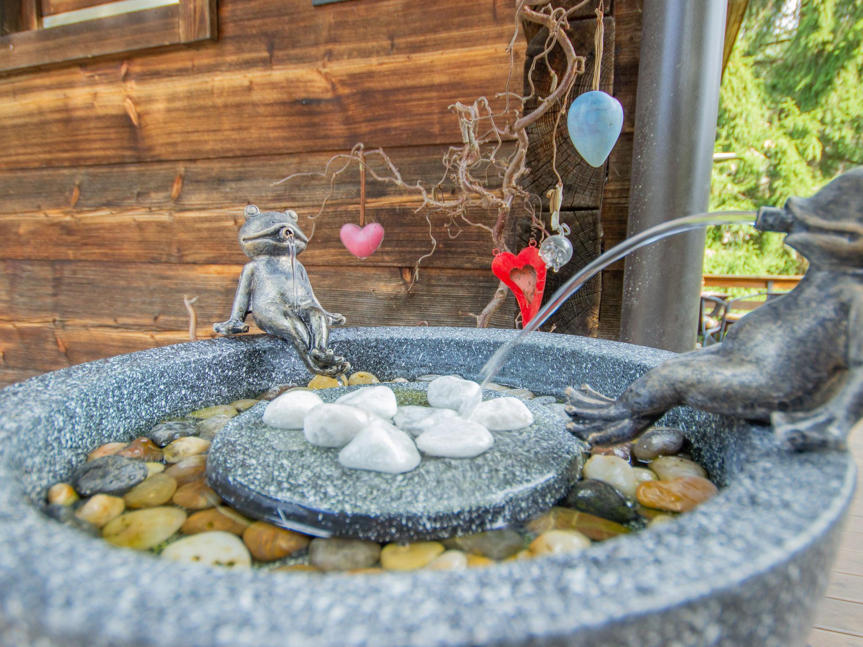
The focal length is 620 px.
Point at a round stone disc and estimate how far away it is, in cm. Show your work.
Pixel: (388, 497)
Endpoints: (207, 479), (577, 476)
Size in pixels = √((577 − 207)² + (479 − 476)²) = 370 px
Physical size ≈ 21.6 cm
Depth = focal length × physical size ÷ size in pixels = 620 × 21.6 ÷ 370 = 36.2 cm
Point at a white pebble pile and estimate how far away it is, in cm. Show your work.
Pixel: (398, 424)
Endpoints: (268, 424), (532, 422)
Size in pixels = √((532 − 268)² + (424 − 422)²) = 264 px
Physical size ≈ 17.4 cm
Depth = focal length × physical size ÷ size in pixels = 620 × 17.4 ÷ 264 = 40.9 cm
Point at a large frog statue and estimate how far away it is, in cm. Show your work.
Pixel: (282, 291)
Endpoints: (247, 206), (318, 373)
Size in pixels = √((318 − 247)² + (373 − 206)²) = 181 px
Physical size ≈ 17.0 cm
Depth = focal length × physical size ÷ size in pixels = 620 × 17.0 ÷ 181 = 58.2 cm
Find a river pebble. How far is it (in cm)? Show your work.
Pixel: (576, 524)
Endpoints: (528, 521), (628, 530)
Size in pixels = √((628 − 528)² + (530 − 521)²) = 100 px
Physical size ≈ 5.8 cm
Depth = focal length × physical size ÷ size in pixels = 620 × 5.8 ÷ 100 = 36.0 cm
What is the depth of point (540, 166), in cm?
84.2
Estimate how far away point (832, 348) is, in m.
0.324
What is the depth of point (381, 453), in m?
0.371
